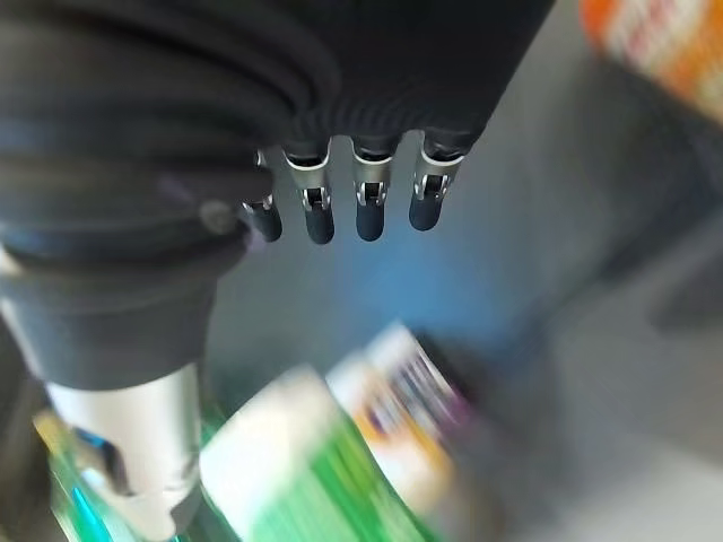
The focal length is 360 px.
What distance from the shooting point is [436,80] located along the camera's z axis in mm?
65

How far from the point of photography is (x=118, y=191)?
46mm

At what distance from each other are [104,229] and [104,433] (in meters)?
0.040

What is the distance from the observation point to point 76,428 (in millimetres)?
64

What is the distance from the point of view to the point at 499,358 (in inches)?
13.25

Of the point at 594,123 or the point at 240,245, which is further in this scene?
the point at 594,123

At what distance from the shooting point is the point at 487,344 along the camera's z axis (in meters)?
0.340

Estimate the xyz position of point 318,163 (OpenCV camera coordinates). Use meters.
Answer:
(-0.010, -0.049, 0.139)

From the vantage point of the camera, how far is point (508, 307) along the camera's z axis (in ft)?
1.078

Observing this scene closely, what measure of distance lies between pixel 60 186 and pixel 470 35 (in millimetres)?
63

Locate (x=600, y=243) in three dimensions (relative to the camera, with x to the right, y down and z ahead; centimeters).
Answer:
(20.9, -3.7, 29.1)

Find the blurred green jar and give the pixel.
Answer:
(306, 475)

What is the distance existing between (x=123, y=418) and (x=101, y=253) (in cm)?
3.3

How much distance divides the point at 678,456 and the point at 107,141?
170mm

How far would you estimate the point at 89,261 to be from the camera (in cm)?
4.9

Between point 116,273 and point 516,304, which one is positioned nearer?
point 116,273

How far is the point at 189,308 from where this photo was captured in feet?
0.207

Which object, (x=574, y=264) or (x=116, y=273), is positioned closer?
(x=116, y=273)
